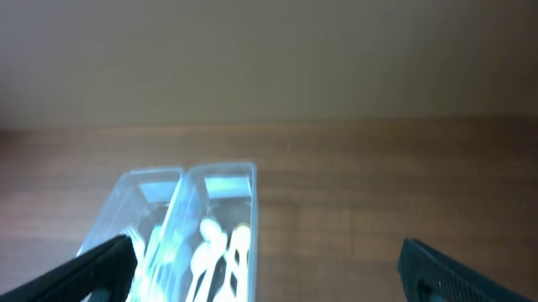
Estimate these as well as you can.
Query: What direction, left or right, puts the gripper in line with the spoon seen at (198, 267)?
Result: Left
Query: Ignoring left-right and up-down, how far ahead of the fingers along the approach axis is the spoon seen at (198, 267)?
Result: 26.8 centimeters
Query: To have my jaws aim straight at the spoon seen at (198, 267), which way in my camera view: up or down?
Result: Down
